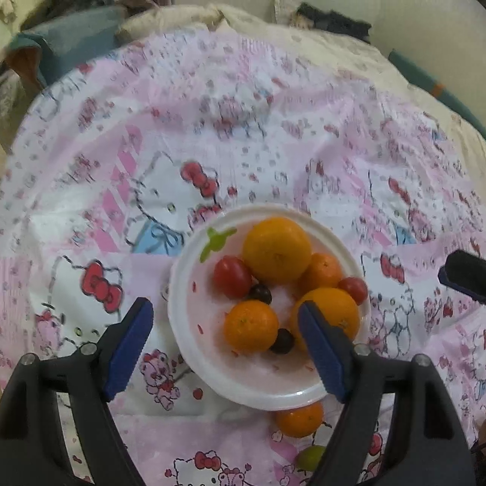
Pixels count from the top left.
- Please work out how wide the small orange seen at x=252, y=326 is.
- 0.047 metres
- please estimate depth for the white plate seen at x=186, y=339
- 0.166 metres
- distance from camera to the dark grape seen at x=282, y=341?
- 0.183 metres
